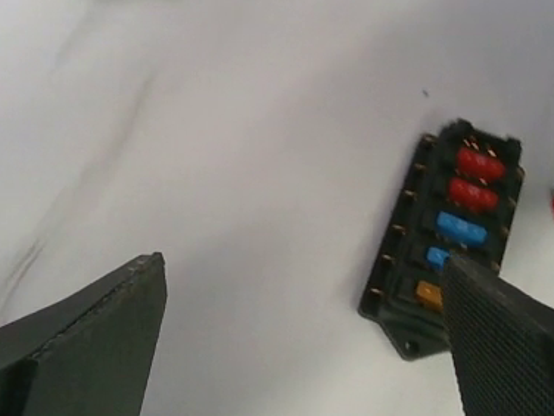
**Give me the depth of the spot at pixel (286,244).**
0.258m

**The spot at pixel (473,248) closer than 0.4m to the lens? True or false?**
true

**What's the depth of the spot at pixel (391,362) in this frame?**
0.238m

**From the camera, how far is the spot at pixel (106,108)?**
0.283m

